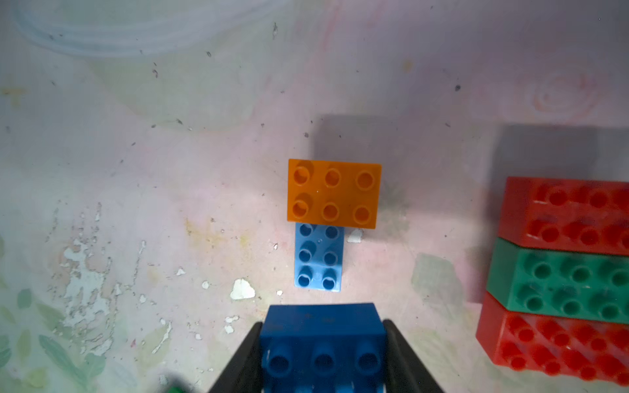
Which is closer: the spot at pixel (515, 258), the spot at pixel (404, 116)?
the spot at pixel (515, 258)

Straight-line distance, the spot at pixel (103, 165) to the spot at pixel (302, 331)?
approximately 20.6 centimetres

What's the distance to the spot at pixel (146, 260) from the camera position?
approximately 18.5 centimetres

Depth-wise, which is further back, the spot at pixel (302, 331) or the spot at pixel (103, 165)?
the spot at pixel (103, 165)

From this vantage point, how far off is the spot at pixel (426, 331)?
approximately 16.2 centimetres

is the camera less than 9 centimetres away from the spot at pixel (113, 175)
no

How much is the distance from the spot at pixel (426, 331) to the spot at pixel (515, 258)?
approximately 8.3 centimetres

